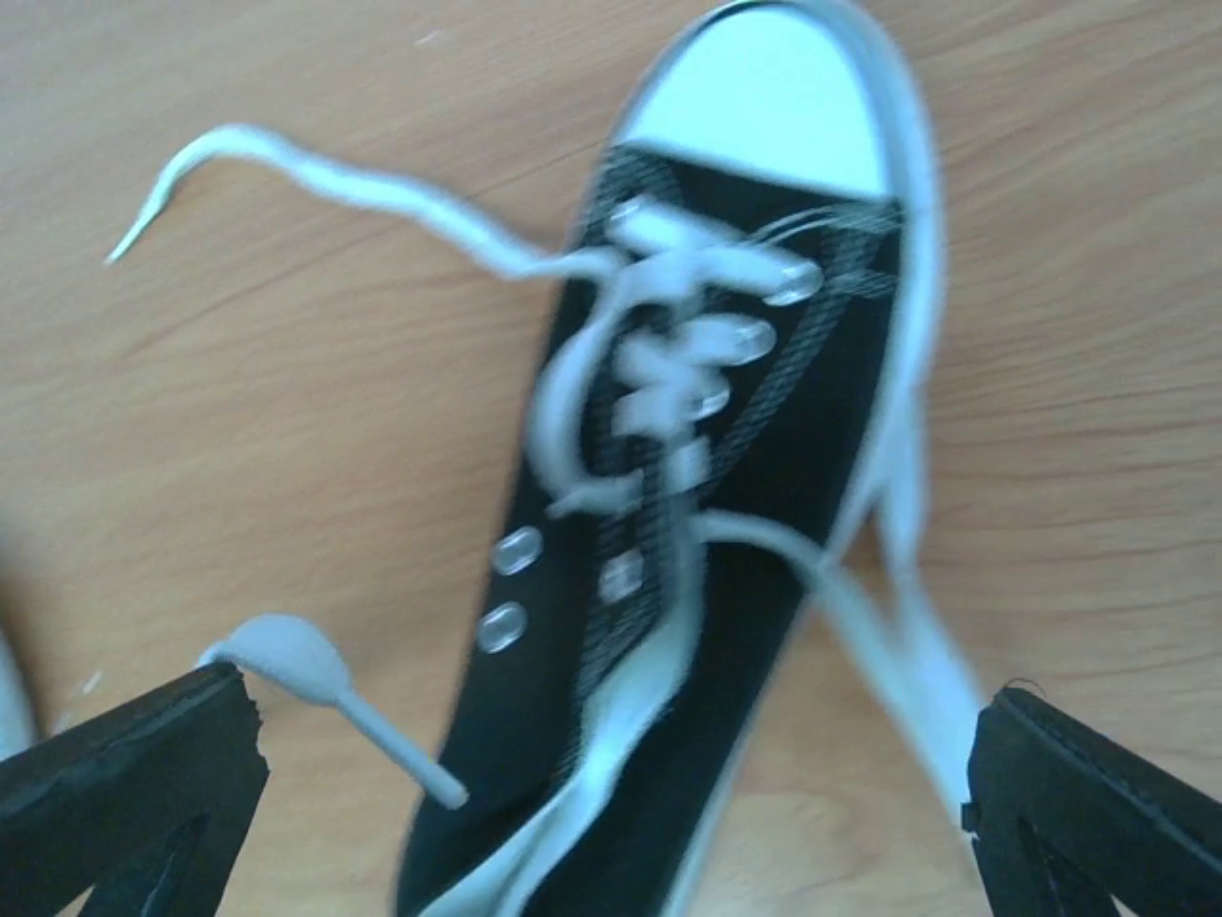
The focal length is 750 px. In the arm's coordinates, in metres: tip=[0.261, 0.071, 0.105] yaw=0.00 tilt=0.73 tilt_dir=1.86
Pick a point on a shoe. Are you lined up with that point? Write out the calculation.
Shoe: pixel (728, 409)
Spot straight below the gripper: (696, 692)
Gap right in the image ≈ 0.007 m
Gap up in the image ≈ 0.062 m
Image right, in the arm's axes = (cos(yaw), sin(yaw)) = (cos(0.00), sin(0.00)) = (1.000, 0.000)
Image up, in the arm's axes = (-sin(yaw), cos(yaw)) = (0.000, 1.000)
Move = gap right × image right + gap up × image up = 0.007 × (1.000, 0.000) + 0.062 × (0.000, 1.000) = (0.007, 0.062) m
New position = tip + move = (0.261, 0.071) + (0.007, 0.062) = (0.268, 0.133) m
Distance to move = √(0.007² + 0.062²) = 0.062 m
Lined up (within 0.02 m)? 0.062 ≥ 0.02, so no
